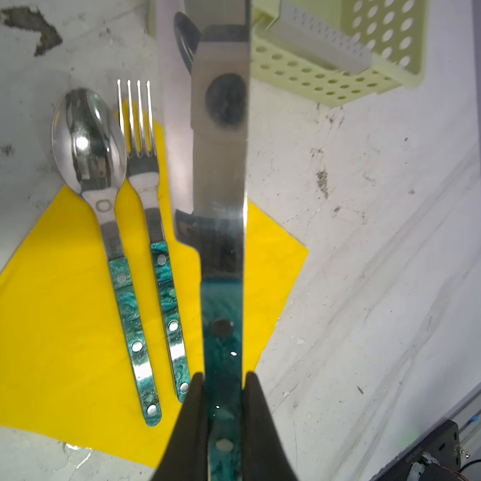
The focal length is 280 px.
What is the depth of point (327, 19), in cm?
28.1
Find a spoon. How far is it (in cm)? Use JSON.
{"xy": [86, 133], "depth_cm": 16.4}
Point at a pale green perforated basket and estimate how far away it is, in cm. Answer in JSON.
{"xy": [382, 17], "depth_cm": 24.8}
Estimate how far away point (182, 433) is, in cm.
6.8
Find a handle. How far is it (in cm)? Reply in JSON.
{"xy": [119, 265], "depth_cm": 18.5}
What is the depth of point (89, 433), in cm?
18.5
